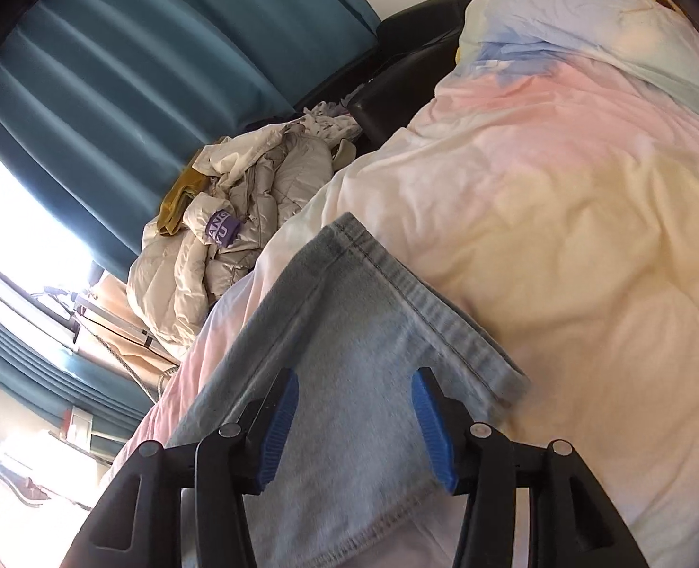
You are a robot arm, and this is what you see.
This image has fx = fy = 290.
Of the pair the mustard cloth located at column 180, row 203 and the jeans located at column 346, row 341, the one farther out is the mustard cloth.
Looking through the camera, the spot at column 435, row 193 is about 0.252 metres away.
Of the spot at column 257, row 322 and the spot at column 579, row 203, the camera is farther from the spot at column 257, row 322.
